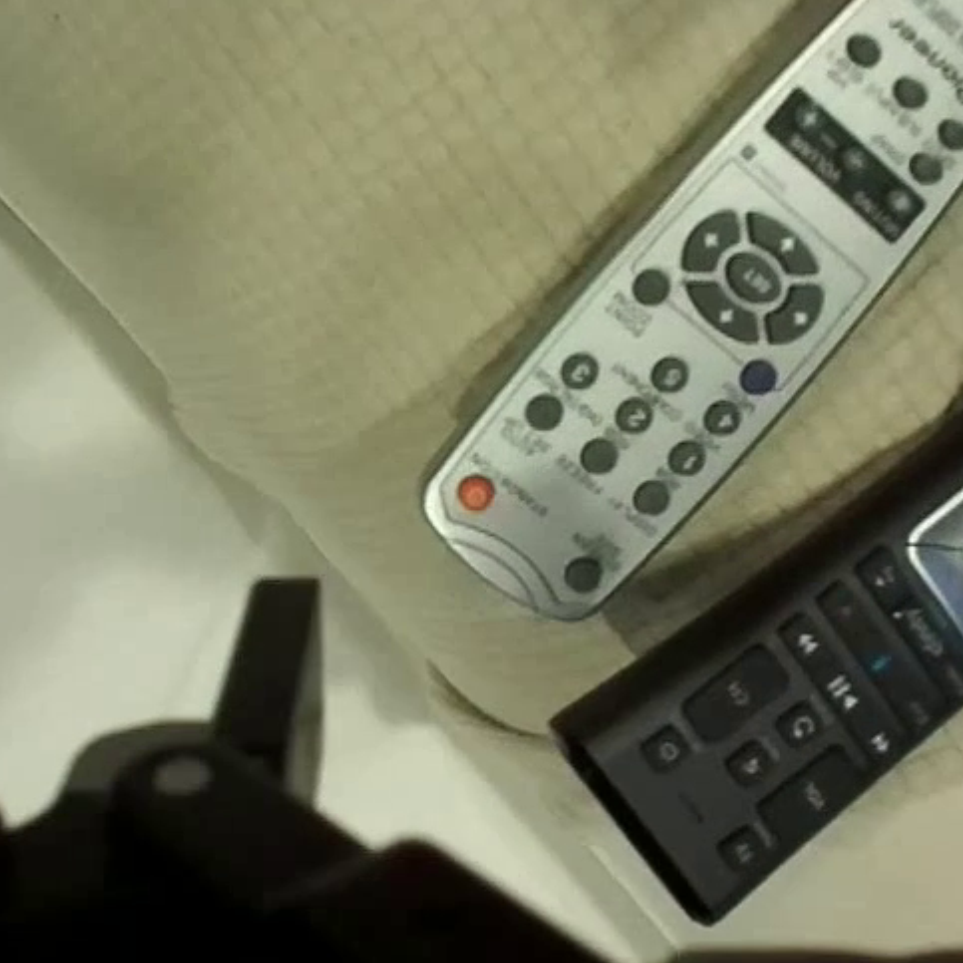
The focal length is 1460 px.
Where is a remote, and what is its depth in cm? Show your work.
Location: (746, 266)
Opposite edges: (685, 166), (858, 316)
Size in pixels = √((858 - 685)² + (316 - 166)²) = 229 px
Real size ≈ 4.4 cm
Distance from the camera = focal length · real size / size in pixels = 1460 · 4.4 / 229 = 28.1 cm
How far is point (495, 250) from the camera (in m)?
0.297
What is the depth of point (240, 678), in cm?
13.3
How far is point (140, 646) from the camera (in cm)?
52.4
